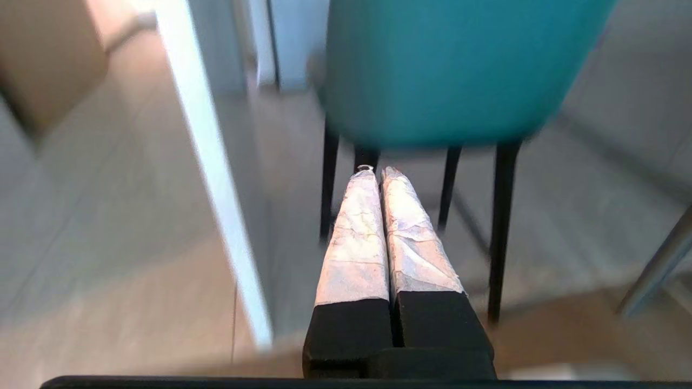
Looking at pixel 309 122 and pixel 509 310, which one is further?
pixel 309 122

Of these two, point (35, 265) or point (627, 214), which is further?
point (627, 214)

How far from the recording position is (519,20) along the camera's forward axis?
1.342ft

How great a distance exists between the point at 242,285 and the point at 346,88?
1.494ft

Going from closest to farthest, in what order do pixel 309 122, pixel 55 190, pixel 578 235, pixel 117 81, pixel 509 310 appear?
pixel 509 310 < pixel 578 235 < pixel 55 190 < pixel 309 122 < pixel 117 81

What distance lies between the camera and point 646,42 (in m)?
1.324

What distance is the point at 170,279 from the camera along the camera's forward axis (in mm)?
1024

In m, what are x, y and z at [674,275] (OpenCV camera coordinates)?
(0.959, 0.227, 1.030)

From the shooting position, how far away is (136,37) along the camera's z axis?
9.707 ft

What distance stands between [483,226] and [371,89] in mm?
898

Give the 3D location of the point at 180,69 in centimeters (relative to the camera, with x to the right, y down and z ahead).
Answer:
(-21.9, -16.7, 44.9)

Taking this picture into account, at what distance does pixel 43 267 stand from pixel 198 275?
19.43 inches

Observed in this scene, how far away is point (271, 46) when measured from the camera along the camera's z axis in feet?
6.842

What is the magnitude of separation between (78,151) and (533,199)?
200.8 cm

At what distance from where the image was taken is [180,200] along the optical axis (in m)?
1.326

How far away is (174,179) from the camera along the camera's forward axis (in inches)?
56.55

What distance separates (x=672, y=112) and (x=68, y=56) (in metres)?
3.002

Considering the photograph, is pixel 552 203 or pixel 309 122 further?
pixel 309 122

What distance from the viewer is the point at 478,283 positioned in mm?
1013

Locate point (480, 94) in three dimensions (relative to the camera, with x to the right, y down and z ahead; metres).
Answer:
(0.178, -0.142, 0.475)

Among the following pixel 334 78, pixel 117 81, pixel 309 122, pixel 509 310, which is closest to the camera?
pixel 334 78

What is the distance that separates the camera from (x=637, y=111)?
1394mm

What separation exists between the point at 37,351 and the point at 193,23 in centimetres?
92.8
